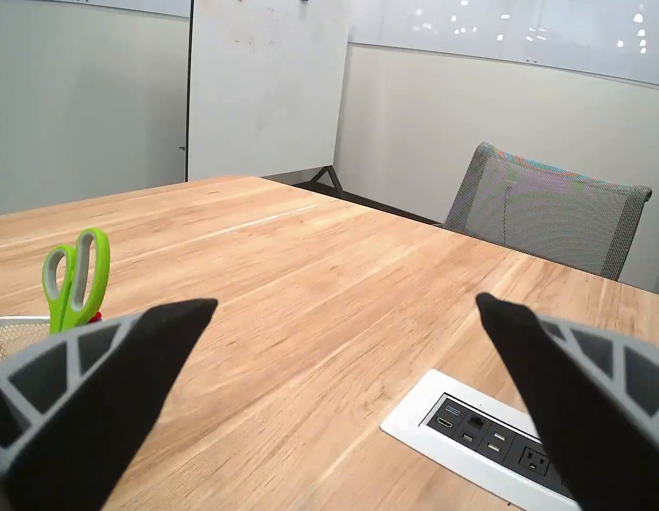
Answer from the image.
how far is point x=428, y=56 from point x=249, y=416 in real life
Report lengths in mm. Around 2667 millimeters
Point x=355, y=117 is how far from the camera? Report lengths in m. Around 3.036 meters
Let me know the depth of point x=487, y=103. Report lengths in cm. Around 243.4 centimeters
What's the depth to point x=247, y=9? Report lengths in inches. Around 81.4 inches
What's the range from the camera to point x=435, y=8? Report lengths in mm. Around 2450 millimeters
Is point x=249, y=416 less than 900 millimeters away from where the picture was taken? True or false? True
